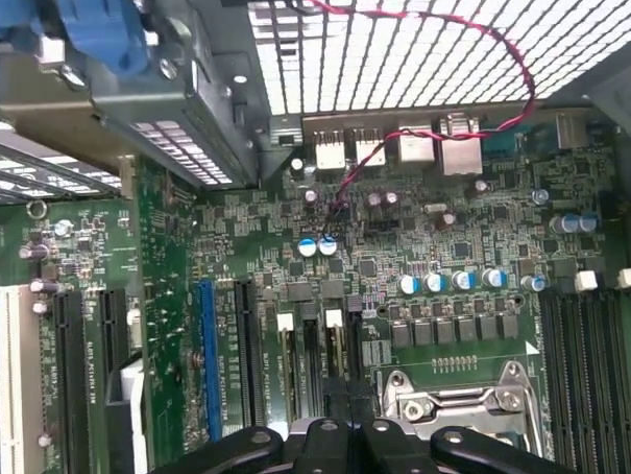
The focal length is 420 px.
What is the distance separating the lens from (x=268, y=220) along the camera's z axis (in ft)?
0.649

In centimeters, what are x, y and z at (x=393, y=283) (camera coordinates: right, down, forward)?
(3.7, 2.2, 19.7)

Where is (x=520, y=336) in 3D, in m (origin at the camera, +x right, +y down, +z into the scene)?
(0.099, 0.048, 0.196)

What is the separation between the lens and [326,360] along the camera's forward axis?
0.190 metres

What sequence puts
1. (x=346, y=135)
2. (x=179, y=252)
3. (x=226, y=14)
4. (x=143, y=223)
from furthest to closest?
(x=346, y=135) → (x=179, y=252) → (x=143, y=223) → (x=226, y=14)

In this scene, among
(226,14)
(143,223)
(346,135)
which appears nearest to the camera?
(226,14)

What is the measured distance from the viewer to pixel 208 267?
196 millimetres

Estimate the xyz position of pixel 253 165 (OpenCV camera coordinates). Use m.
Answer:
(-0.028, -0.032, 0.186)

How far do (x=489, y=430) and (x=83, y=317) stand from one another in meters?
0.195

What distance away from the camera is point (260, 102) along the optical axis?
0.148m

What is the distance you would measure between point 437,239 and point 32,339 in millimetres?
192

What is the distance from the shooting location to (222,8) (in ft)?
0.304

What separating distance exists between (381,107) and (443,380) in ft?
0.420

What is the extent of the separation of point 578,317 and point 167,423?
18.4 cm

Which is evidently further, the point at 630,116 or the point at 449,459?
the point at 630,116

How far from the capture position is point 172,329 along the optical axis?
0.476 ft

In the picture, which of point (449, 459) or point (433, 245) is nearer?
point (449, 459)

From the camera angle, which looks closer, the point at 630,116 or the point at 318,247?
the point at 630,116

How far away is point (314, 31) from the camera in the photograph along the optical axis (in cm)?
10.3

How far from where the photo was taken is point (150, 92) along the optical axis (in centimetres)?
9.0

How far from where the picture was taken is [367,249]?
0.648 ft

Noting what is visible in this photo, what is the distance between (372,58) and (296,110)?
45 mm

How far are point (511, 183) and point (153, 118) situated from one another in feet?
0.554
